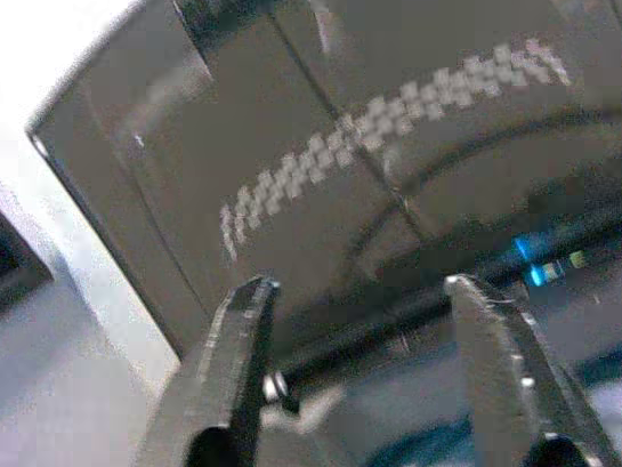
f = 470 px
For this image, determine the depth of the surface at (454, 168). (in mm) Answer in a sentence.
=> In this image, the depth of the surface at (454, 168) is roughly 346 mm.
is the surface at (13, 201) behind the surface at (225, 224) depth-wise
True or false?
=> True
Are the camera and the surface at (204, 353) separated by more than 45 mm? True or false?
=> True
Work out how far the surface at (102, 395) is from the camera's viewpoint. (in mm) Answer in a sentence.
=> The surface at (102, 395) is at a depth of 606 mm.
